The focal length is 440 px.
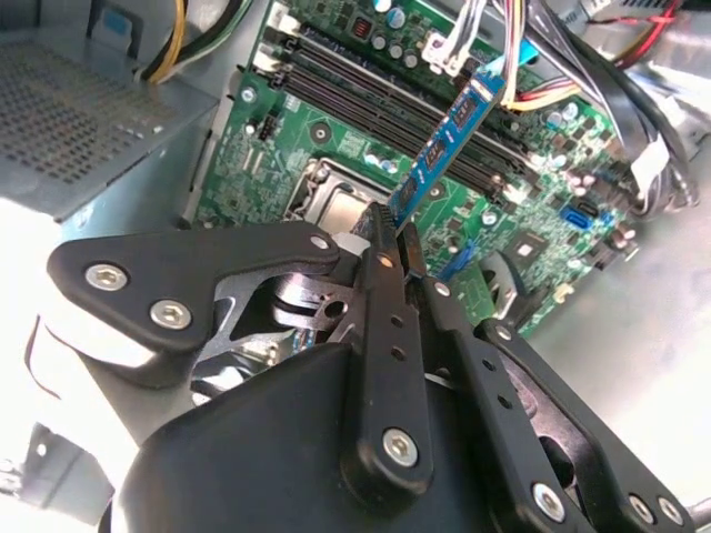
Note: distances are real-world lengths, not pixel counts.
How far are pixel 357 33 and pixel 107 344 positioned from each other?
7.61 inches

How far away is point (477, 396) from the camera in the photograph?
86 millimetres

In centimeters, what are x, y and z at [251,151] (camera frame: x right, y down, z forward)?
(-6.0, -6.5, 25.6)

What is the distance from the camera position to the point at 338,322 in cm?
11.9

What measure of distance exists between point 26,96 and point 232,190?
11.8 centimetres

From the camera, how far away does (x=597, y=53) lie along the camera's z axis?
0.173m

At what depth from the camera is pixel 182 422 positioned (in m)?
0.063

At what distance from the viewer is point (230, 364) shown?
27.4 cm

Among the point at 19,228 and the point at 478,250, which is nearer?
the point at 19,228

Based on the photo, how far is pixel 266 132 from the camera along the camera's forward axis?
0.798ft

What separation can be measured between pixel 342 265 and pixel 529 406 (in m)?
0.060

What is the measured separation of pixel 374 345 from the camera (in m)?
0.086

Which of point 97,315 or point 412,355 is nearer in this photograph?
point 97,315

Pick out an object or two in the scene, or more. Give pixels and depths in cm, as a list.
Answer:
- memory stick [444, 150]: 15.1 cm
- motherboard [257, 167]: 26.1 cm

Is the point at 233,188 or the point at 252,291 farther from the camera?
the point at 233,188

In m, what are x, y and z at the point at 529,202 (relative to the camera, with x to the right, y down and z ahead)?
(0.106, -0.036, 0.265)

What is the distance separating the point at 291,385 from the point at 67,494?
7.32 inches

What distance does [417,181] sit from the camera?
16.2 cm
